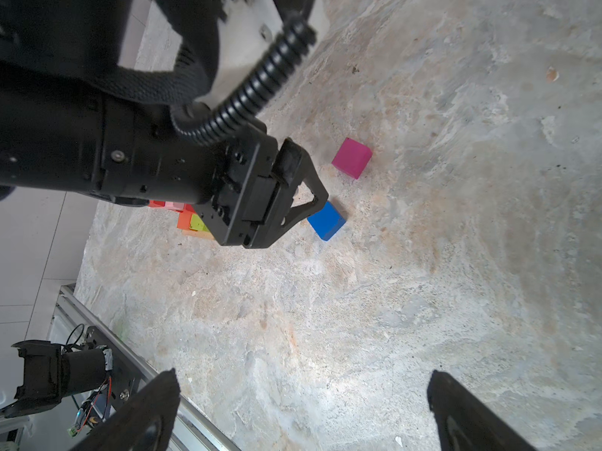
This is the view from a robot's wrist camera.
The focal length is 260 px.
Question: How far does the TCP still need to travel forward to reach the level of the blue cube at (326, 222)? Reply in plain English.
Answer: Estimated 184 millimeters.

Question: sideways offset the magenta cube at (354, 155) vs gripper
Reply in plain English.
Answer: Should be 57 millimeters right.

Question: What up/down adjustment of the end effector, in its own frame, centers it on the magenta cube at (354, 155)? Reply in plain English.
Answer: Go 43 millimeters up.

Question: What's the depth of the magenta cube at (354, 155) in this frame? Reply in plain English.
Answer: Depth: 262 millimeters.

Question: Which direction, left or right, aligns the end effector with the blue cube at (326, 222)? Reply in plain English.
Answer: Hmm, right.

